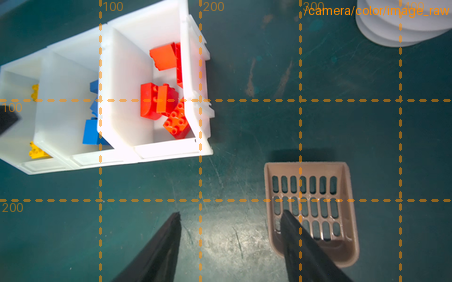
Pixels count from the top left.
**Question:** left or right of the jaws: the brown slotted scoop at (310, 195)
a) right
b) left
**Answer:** a

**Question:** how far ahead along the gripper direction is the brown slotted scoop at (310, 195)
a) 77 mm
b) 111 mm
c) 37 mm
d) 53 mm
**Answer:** a

